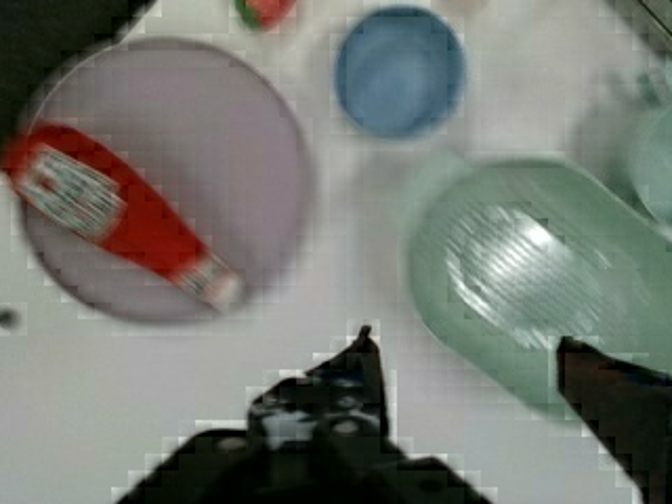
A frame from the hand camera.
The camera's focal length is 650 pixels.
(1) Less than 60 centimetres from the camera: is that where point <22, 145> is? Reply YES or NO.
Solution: YES.
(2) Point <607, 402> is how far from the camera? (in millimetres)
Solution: Close to 154 millimetres.
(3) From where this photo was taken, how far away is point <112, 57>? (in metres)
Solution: Somewhere near 0.557 metres.
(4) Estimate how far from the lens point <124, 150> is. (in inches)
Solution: Approximately 22.0 inches.
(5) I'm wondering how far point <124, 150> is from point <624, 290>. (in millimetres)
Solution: ~446 millimetres
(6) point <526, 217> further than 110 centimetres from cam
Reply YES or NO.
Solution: NO.
